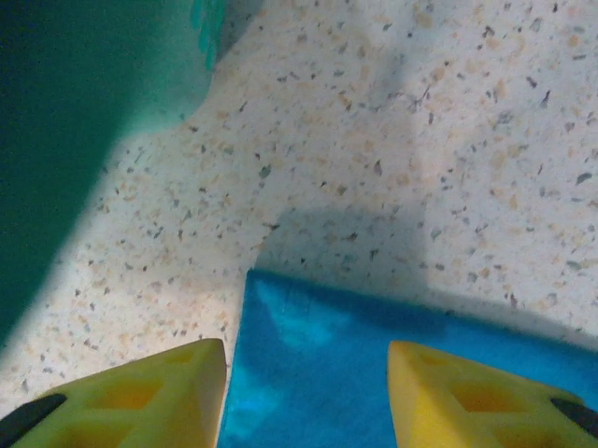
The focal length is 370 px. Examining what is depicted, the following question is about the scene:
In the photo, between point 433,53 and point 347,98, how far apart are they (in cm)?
2.7

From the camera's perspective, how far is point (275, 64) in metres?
0.107

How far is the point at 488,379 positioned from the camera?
0.069 m

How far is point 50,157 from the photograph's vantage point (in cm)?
11.4

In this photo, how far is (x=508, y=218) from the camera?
0.106 metres

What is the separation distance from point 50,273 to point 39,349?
1.05 inches

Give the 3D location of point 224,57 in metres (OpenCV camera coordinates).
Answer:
(-0.022, -0.050, 0.108)

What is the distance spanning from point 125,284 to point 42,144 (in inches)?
2.03

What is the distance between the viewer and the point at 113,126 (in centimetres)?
11.2

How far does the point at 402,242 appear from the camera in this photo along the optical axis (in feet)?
0.356

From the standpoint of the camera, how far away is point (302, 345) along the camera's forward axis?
0.113 meters

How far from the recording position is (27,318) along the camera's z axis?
0.395 ft

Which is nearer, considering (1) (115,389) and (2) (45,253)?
(1) (115,389)

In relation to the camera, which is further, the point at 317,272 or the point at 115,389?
the point at 317,272

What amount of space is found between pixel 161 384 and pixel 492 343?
9.2 cm

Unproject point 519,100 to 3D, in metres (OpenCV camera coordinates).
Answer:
(0.063, -0.035, 0.103)

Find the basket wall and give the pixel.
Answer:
(76,93)

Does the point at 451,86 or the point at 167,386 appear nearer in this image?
the point at 167,386
